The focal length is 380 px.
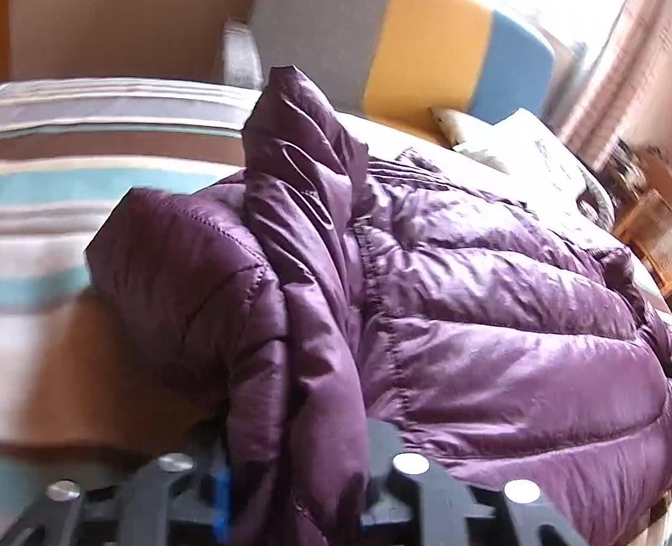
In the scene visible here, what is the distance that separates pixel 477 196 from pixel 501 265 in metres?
0.11

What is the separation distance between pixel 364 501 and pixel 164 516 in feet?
0.14

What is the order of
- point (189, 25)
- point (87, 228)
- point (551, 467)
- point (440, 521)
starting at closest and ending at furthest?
point (440, 521) → point (551, 467) → point (87, 228) → point (189, 25)

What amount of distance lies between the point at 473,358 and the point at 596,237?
575 millimetres

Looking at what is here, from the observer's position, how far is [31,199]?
186mm

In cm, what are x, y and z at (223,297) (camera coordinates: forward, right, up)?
(10.3, -3.2, -0.7)

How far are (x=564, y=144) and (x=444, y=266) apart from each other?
5.882ft

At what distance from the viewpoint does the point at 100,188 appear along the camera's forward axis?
21.1 cm

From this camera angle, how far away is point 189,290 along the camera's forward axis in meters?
0.11

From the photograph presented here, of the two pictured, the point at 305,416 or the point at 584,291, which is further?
the point at 584,291

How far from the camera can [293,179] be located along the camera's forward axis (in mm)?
140

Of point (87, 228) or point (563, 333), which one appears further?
point (87, 228)

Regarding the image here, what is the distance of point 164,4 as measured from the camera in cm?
94.0

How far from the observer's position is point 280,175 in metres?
0.14

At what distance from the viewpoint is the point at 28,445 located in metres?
0.10

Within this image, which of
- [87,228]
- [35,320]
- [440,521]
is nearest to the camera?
[440,521]

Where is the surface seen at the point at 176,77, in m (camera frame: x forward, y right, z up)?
(1.153, -0.559, 0.737)

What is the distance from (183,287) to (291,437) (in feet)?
0.19

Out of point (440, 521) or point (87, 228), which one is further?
point (87, 228)

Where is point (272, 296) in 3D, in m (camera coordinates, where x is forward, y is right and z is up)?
(0.102, -0.018, -0.006)

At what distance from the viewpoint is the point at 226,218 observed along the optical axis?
0.395 feet

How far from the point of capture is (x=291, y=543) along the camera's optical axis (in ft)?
0.23

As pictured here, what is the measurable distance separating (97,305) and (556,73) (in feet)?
6.39
